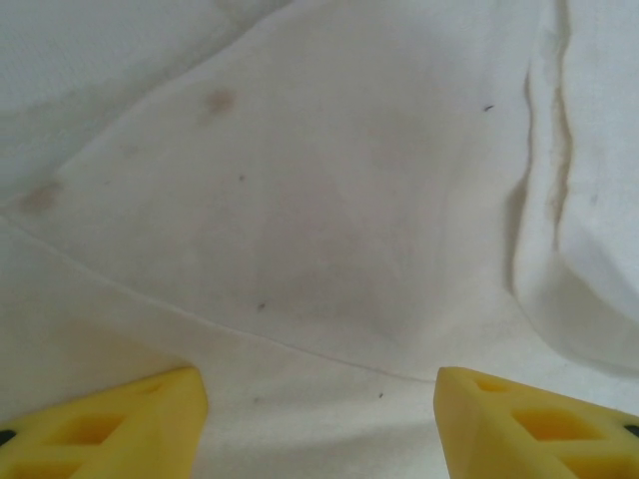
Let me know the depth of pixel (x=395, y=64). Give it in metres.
0.099 metres
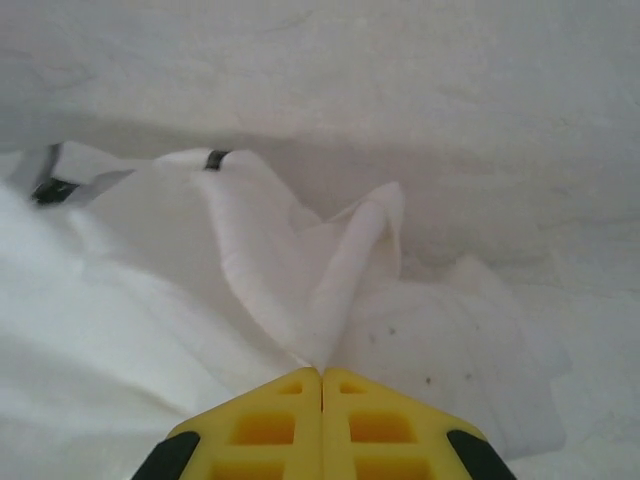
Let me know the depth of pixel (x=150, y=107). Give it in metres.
0.395 metres
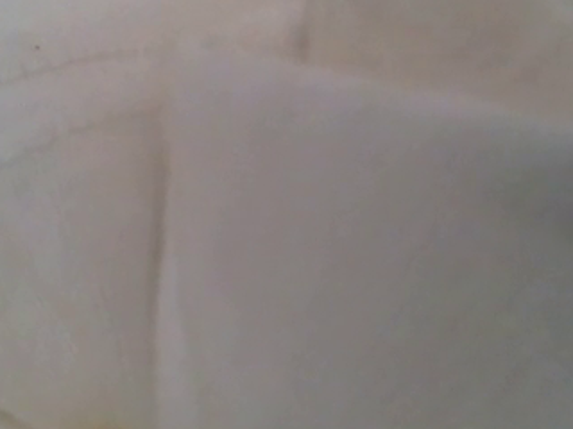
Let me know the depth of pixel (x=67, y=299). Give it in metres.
0.182 metres
